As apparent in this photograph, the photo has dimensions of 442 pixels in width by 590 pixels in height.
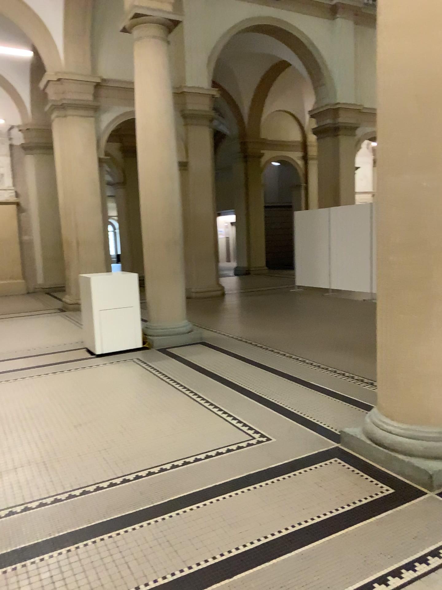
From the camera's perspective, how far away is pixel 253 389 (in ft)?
14.7

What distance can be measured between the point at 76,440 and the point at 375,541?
7.17 ft

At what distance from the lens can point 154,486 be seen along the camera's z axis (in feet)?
9.36

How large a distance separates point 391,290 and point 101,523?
2.02 metres

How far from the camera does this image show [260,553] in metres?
2.21

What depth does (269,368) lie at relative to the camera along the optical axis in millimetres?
4992

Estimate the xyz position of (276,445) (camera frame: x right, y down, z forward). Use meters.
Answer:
(0.37, 1.02, 3.32)

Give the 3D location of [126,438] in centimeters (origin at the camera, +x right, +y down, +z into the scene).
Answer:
(-69, 104, 356)

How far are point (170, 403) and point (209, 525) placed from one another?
1857mm

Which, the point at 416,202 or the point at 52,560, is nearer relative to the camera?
the point at 52,560

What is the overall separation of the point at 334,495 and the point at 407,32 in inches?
99.5

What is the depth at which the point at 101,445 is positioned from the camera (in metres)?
3.45

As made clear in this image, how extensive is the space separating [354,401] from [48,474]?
2.38 m

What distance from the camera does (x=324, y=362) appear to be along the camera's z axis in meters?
4.95

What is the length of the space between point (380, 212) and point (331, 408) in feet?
5.77

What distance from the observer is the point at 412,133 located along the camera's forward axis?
2.69 m

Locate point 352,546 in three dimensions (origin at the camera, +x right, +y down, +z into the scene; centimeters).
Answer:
(59, 115, 223)

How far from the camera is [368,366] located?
4.68m

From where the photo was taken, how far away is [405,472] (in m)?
2.79
